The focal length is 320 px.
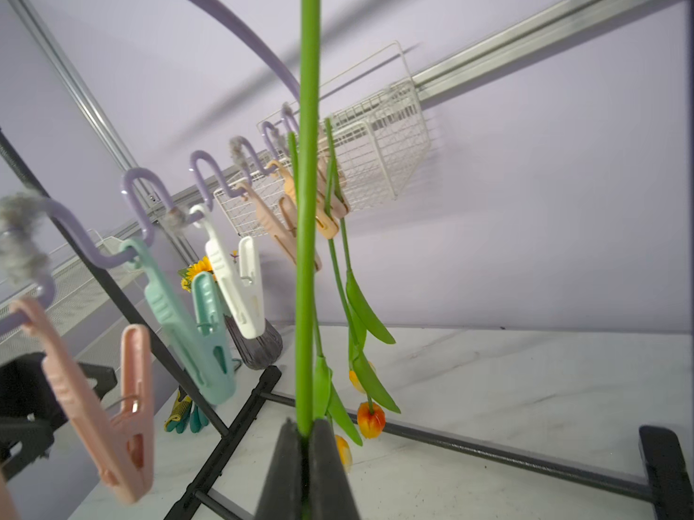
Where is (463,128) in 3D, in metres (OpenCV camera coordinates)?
(0.149, -0.162, 0.441)

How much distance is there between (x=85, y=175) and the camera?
68.8 centimetres

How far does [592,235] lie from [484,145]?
6.93 inches

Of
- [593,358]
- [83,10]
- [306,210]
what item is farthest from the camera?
[83,10]

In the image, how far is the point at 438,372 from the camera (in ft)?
1.776

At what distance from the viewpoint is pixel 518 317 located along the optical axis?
56.7 cm

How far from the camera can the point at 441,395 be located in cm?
50.6

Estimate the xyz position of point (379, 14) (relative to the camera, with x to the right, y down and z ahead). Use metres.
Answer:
(0.037, -0.283, 0.397)

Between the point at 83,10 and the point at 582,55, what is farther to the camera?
the point at 83,10

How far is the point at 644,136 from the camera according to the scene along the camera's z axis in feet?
1.259

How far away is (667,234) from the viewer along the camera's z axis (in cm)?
42.7

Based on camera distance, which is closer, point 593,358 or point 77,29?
point 593,358

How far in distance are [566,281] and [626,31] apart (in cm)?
28.8

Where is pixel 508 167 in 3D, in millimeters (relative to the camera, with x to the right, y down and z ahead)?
(207, -114, 449)

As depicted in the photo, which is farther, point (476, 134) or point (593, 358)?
point (593, 358)

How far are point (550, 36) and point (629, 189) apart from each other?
191mm

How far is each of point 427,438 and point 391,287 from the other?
10.27 inches

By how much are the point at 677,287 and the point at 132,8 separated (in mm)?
920

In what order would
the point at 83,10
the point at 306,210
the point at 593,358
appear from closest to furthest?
1. the point at 306,210
2. the point at 593,358
3. the point at 83,10

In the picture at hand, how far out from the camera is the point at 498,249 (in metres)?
0.517

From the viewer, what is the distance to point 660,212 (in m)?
0.418

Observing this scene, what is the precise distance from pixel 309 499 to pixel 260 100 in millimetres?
560

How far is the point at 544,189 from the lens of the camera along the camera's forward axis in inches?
17.67
